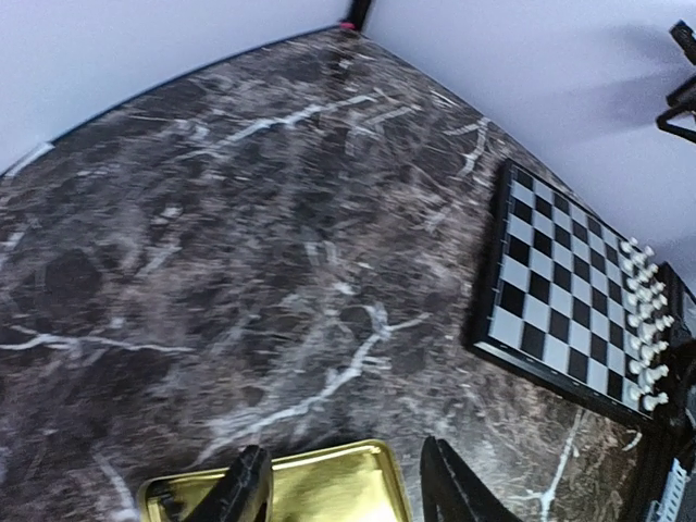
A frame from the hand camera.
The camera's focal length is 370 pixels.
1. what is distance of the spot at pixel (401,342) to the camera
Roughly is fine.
The distance from the camera to the spot at pixel (401,342) is 0.30 m.
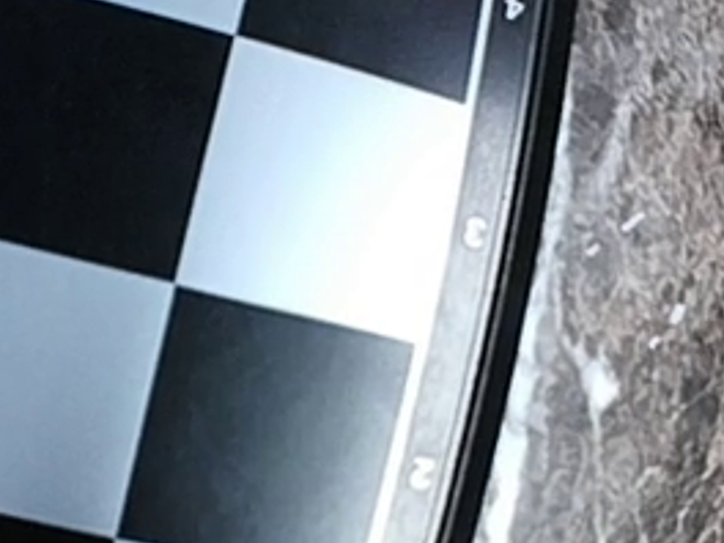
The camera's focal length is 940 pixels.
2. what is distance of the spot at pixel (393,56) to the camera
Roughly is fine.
The distance from the camera to the spot at pixel (393,56) is 0.12 m.
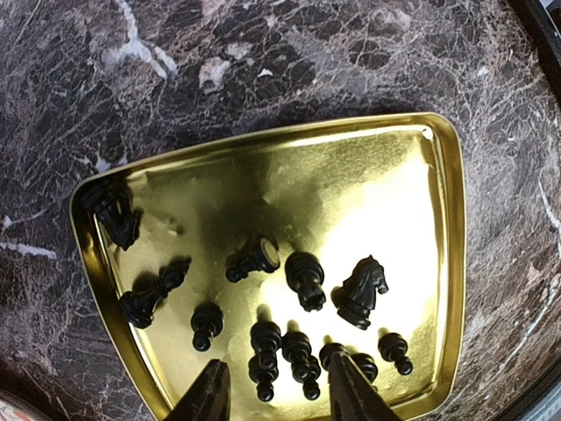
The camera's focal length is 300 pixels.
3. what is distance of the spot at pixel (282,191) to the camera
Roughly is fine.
The distance from the camera to the spot at pixel (282,191) is 0.13 m.
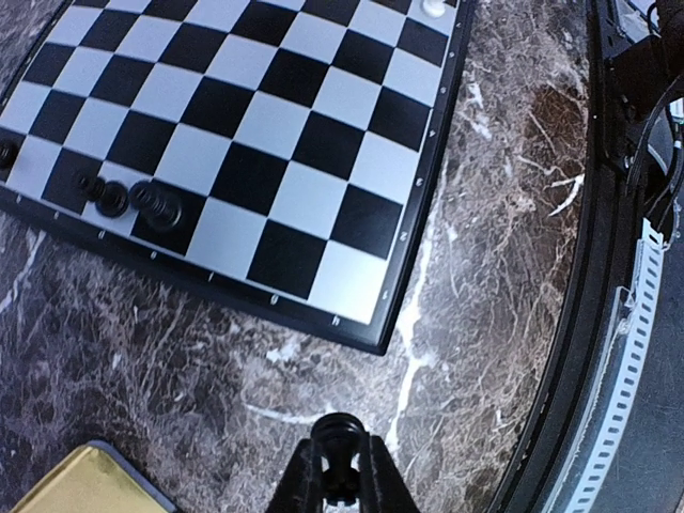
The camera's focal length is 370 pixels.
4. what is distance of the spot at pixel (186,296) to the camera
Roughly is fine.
The distance from the camera to the spot at pixel (186,296) is 0.18 m.
